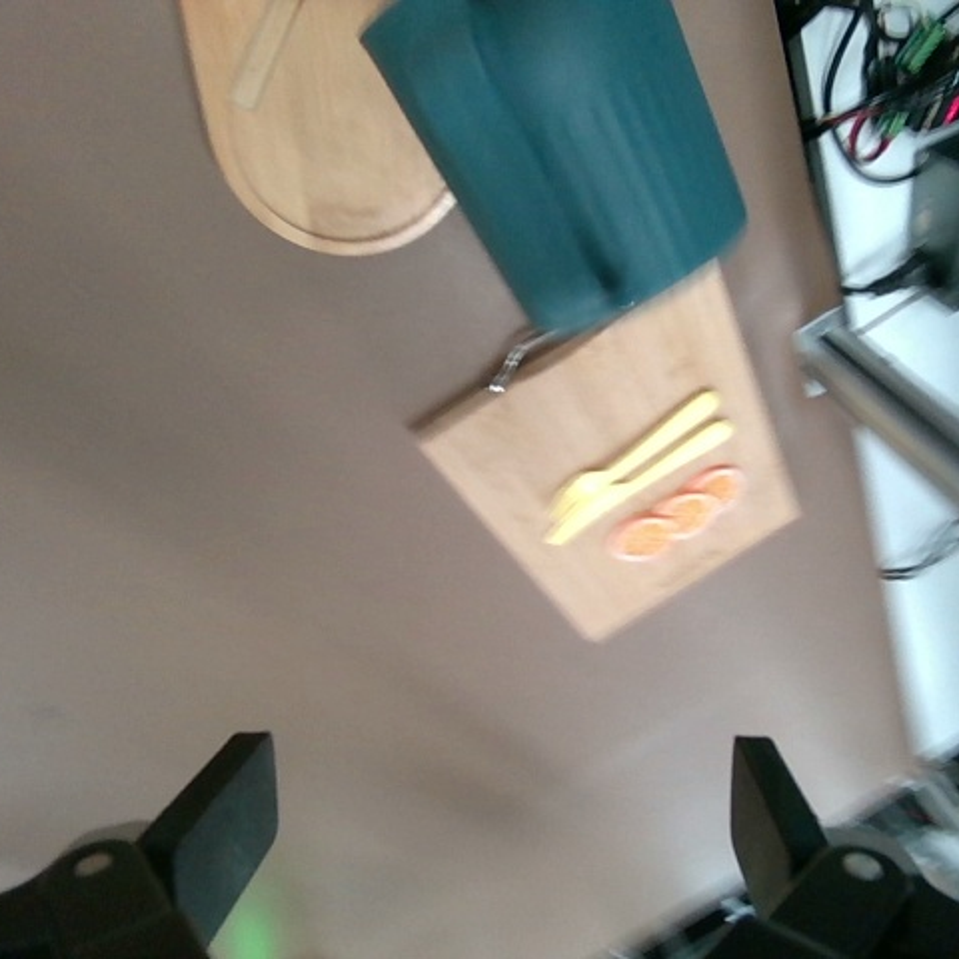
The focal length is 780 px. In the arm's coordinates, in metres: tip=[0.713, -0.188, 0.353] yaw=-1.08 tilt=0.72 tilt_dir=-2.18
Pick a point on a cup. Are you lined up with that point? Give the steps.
Cup: pixel (556, 150)
Where the gripper would land if lowered straight down: (283, 208)
Gap right in the image ≈ 0.065 m
Gap up in the image ≈ 0.084 m
Image right, in the arm's axes = (cos(yaw), sin(yaw)) = (cos(-1.08), sin(-1.08)) = (0.471, -0.882)
Image up, in the arm's axes = (-sin(yaw), cos(yaw)) = (0.882, 0.471)
Move = gap right × image right + gap up × image up = 0.065 × (0.471, -0.882) + 0.084 × (0.882, 0.471) = (0.105, -0.018) m
Goal = tip + move = (0.713, -0.188) + (0.105, -0.018) = (0.818, -0.206) m
Distance to move = √(0.105² + (-0.018)²) = 0.107 m
Lined up (within 0.02 m)? 0.107 ≥ 0.02, so no
